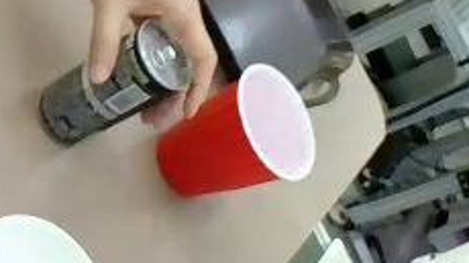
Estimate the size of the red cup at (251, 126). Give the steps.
Real span ≈ 12.6 cm
Endpoints: (160, 141), (309, 117)
Apparent span = sqrt((309 - 160)^2 + (141 - 117)^2) = 151 px
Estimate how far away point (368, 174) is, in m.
2.631
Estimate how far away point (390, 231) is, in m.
2.875
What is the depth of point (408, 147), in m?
2.568
